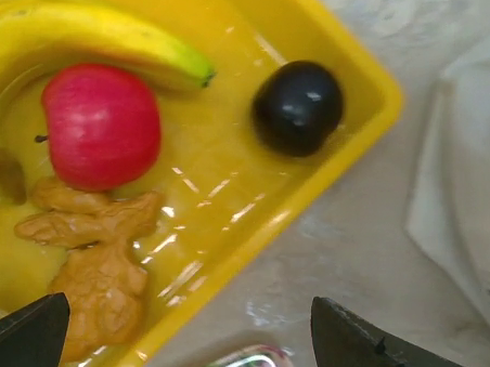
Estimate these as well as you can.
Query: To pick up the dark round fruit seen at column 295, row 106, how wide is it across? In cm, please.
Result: 5.3 cm
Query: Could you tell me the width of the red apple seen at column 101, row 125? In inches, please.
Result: 2.6 in
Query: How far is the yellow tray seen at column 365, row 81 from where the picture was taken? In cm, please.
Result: 26.1 cm
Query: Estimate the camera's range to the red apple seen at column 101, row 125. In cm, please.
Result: 23.8 cm
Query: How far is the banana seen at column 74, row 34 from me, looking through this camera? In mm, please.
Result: 242 mm
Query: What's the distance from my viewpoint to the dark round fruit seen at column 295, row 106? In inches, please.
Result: 10.2 in
